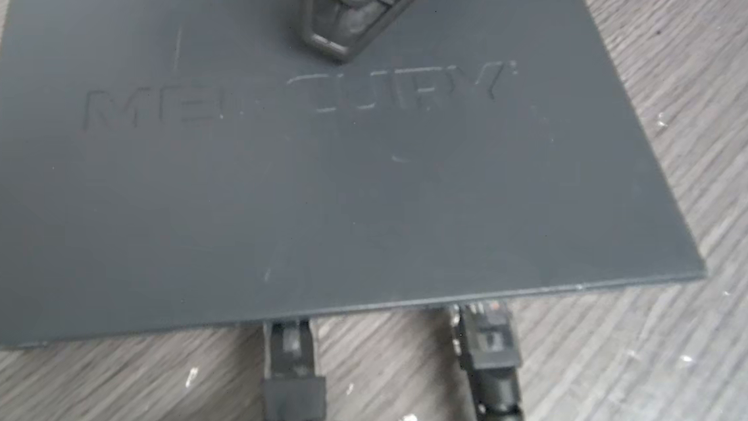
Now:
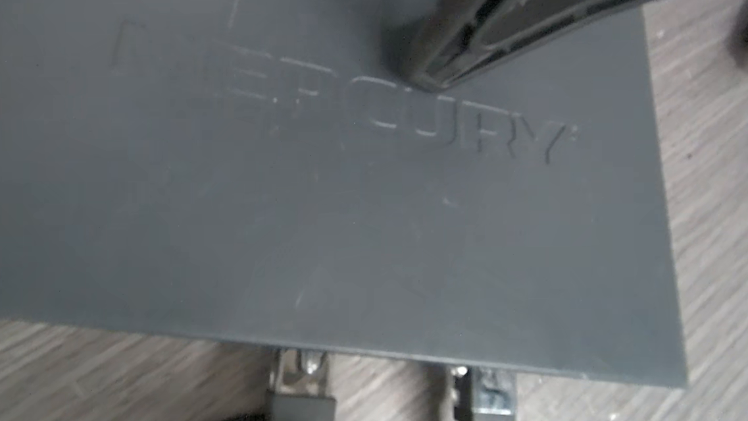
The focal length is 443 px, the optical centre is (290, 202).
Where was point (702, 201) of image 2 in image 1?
[684, 68]
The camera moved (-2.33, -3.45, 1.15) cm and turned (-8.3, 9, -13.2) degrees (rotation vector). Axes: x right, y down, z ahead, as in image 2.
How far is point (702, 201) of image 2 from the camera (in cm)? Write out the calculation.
Match in image 1: (684, 68)
Lens distortion: small, but non-square pixels can throw off triangulation
Estimated depth ≈ 14.7 cm
